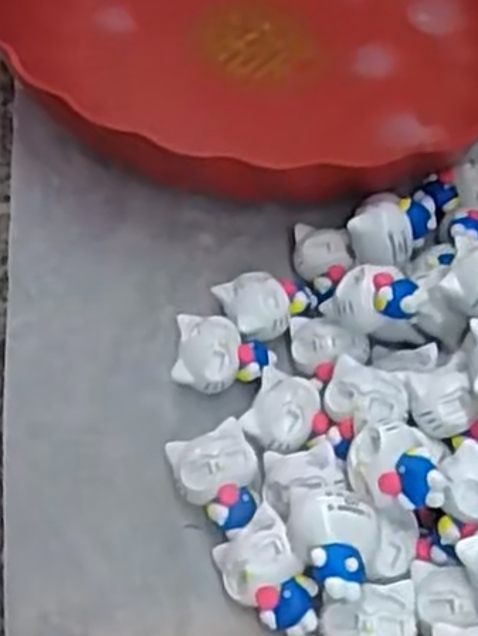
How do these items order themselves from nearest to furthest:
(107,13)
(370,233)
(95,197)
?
(370,233)
(95,197)
(107,13)

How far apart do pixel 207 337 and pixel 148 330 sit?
1.17 inches

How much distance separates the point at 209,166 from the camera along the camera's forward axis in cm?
32.4

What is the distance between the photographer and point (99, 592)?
0.276 m

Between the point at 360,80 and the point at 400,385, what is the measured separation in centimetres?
18.1

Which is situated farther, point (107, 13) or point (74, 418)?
point (107, 13)

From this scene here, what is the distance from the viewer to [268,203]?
363mm

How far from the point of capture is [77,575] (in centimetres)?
28.0

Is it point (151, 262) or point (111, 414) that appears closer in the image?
point (111, 414)

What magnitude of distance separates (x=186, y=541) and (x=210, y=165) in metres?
0.126

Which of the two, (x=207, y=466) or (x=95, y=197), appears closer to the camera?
(x=207, y=466)

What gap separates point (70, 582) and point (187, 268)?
126mm

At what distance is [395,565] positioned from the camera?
27.7 centimetres

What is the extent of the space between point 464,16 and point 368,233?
172mm

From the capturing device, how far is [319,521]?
0.866 feet

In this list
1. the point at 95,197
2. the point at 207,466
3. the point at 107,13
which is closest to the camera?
the point at 207,466

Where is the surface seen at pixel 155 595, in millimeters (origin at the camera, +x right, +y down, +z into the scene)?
(-25, 81, 276)

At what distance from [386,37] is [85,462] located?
0.829 ft

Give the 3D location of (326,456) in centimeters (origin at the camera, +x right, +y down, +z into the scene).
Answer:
(2.6, 4.2, 28.9)

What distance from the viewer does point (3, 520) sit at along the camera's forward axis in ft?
0.959

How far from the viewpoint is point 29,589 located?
0.277m

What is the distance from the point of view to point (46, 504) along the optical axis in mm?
295

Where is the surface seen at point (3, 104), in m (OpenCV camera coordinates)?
(-0.103, -0.093, 0.401)
